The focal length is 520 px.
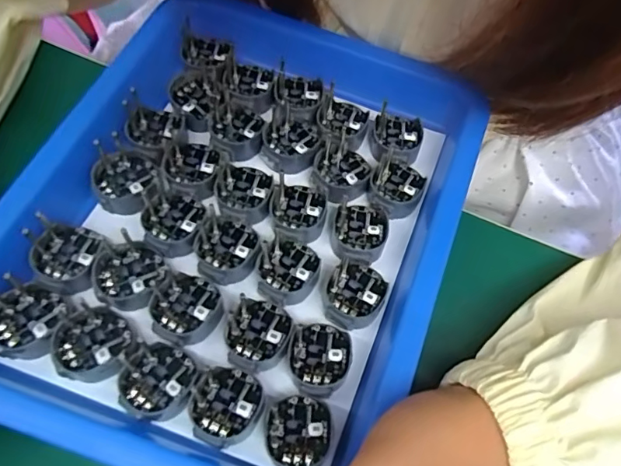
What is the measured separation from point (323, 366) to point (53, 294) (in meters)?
0.112

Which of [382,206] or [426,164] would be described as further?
[426,164]

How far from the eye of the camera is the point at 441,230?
21.7 cm

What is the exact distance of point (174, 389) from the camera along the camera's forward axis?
19.6 centimetres

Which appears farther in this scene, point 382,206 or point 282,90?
point 282,90

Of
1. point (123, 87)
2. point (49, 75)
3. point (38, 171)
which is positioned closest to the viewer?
point (38, 171)

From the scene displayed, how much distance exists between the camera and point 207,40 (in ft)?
0.932

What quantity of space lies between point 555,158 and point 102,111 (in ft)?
1.047

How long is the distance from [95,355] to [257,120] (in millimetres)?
131

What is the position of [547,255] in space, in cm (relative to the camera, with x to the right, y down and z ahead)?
(11.2, 1.1, 23.4)

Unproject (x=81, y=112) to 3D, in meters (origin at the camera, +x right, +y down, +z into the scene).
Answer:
(-0.100, -0.053, 0.240)

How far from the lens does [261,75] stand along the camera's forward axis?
10.85 inches

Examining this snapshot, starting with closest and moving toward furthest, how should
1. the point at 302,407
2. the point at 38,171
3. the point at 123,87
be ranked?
the point at 302,407 → the point at 38,171 → the point at 123,87

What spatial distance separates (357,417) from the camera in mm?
197

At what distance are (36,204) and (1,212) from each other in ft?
0.040

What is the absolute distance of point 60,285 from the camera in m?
0.216

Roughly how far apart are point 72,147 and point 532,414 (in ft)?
0.692

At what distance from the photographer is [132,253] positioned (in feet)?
0.732

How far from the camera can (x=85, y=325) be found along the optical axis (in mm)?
208

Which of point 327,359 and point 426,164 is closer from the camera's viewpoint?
point 327,359

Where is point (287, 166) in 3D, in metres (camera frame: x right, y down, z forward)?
(-0.010, -0.032, 0.252)

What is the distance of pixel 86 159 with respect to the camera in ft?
0.783

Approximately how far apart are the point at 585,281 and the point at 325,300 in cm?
11.7
